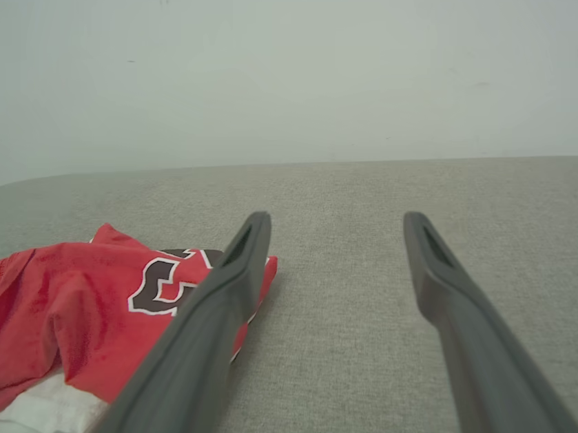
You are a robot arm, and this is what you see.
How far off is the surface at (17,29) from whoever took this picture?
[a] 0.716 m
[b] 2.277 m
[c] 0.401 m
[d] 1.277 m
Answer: a
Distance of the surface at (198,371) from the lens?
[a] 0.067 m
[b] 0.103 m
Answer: a
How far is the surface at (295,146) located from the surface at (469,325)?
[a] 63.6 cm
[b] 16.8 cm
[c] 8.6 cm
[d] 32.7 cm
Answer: a
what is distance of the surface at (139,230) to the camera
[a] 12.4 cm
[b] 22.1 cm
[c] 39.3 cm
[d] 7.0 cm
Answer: c
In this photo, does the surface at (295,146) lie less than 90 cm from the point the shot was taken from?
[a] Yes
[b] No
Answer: a
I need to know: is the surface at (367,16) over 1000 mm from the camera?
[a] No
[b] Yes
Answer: a
